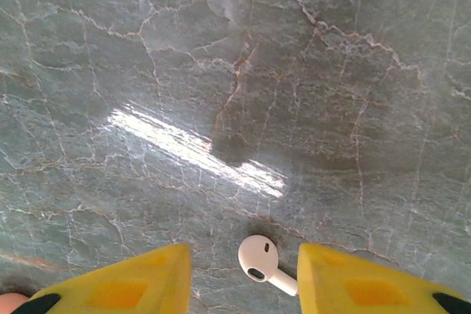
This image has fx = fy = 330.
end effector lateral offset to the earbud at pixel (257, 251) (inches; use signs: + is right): +0.2
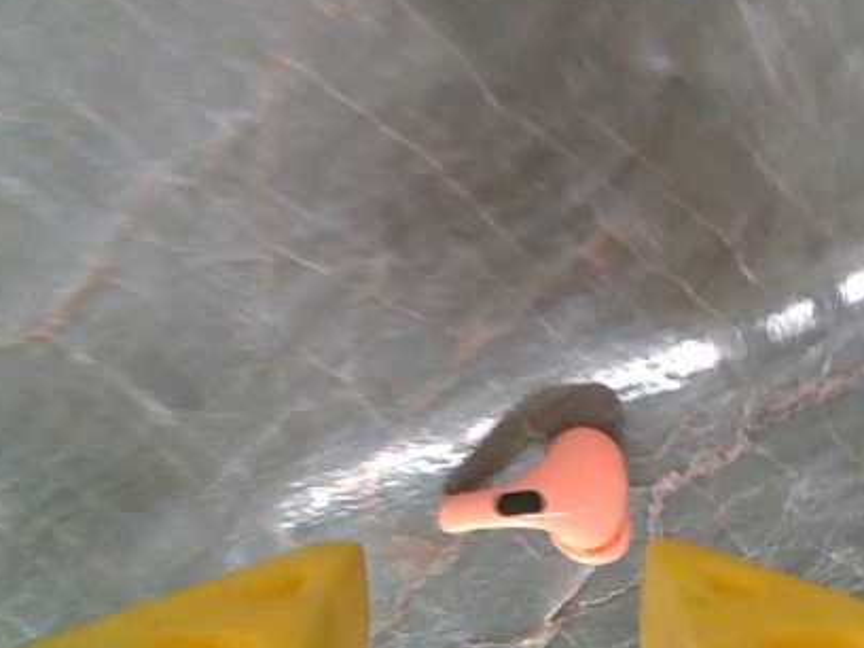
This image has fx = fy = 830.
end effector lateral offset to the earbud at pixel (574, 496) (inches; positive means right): +0.4
